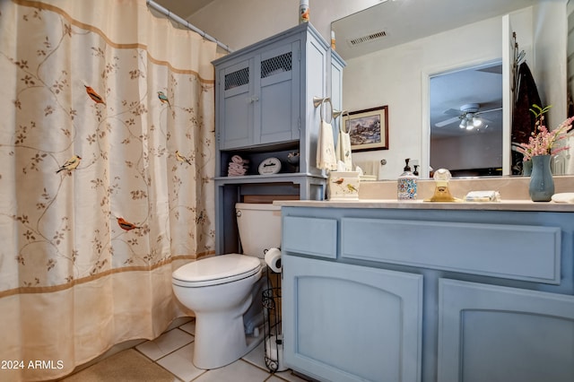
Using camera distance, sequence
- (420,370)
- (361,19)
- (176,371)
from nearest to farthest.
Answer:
(420,370), (176,371), (361,19)

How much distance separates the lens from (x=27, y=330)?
3.44 feet

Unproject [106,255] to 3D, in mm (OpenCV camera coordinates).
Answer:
(-907, 322, 1270)

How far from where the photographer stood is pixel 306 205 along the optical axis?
111 cm

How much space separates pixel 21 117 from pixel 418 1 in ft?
6.45

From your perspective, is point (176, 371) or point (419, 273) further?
point (176, 371)

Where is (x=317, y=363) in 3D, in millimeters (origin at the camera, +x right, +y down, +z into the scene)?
(126, 726, 1064)

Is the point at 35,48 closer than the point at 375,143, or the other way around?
the point at 35,48

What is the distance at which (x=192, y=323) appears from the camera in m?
1.73

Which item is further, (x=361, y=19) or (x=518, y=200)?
(x=361, y=19)

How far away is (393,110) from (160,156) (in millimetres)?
1367

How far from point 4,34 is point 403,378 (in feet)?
6.44

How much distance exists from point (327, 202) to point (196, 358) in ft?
3.43

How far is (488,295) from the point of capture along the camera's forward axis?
743mm

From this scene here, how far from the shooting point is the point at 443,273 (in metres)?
0.82

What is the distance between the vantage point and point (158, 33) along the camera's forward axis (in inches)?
60.1

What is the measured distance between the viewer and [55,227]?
107 centimetres

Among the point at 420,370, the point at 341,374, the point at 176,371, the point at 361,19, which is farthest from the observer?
the point at 361,19

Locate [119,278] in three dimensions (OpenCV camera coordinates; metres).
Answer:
(-0.88, 0.46, 1.33)

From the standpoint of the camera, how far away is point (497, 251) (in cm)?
73

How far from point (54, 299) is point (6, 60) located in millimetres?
982

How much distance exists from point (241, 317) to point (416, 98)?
153 cm

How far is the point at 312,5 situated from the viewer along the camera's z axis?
1712 mm
